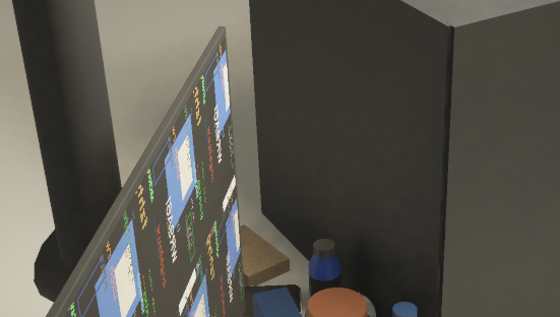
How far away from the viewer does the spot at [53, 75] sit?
It's about 3.6 feet away.
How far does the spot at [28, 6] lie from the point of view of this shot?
Depth: 3.5 feet.
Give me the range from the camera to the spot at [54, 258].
Somewhere near 4.1 feet.
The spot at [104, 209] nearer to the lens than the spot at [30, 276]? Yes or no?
yes
